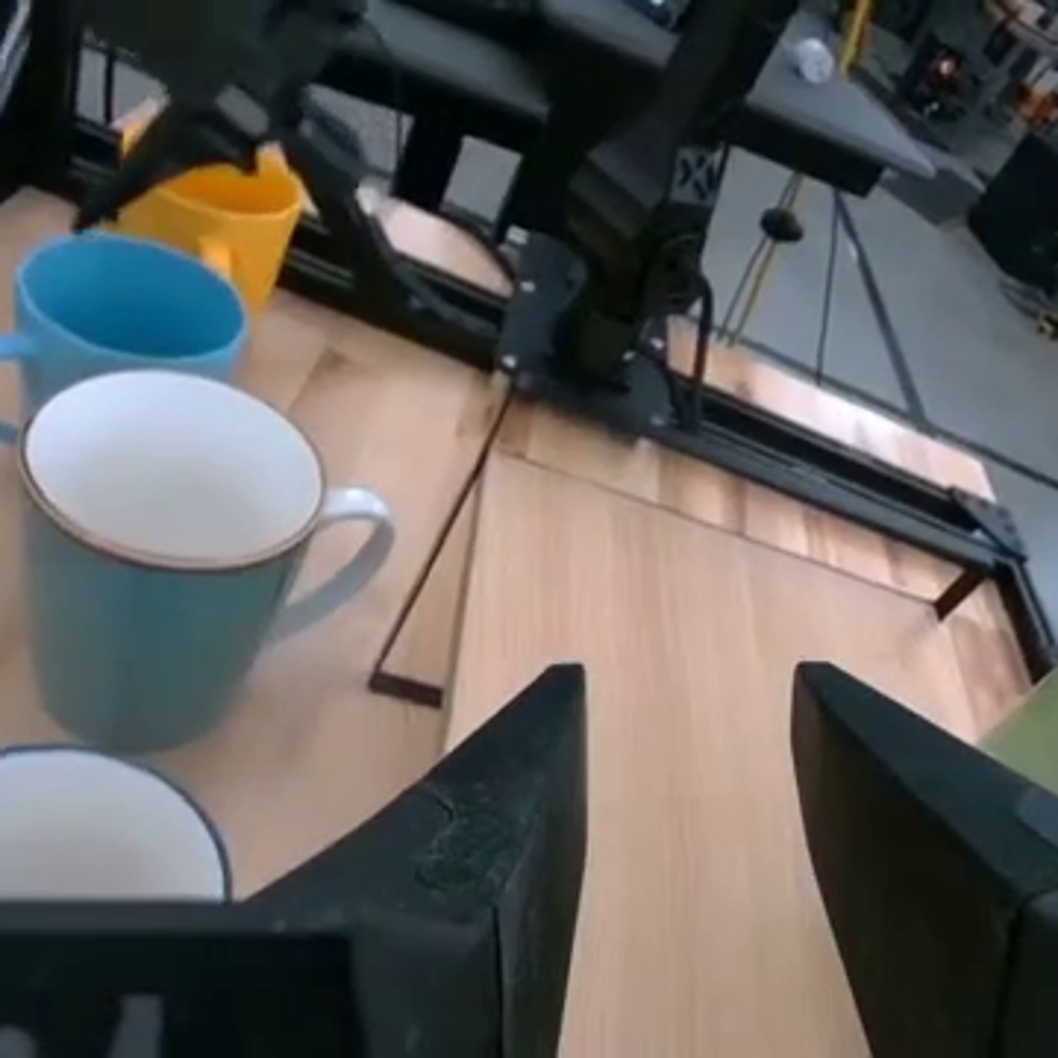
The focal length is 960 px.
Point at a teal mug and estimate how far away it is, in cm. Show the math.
Pixel: (183, 504)
Endpoints: (36, 663), (283, 415)
Span in pixels = √((283 − 36)² + (663 − 415)²) = 350 px
Real span ≈ 12.1 cm
Depth = focal length × real span ÷ span in pixels = 960 × 12.1 ÷ 350 = 33.2 cm
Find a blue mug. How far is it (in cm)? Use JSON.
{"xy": [124, 307], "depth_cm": 42.1}
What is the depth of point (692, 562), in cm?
34.6
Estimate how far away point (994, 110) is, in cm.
500.2
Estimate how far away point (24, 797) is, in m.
0.23
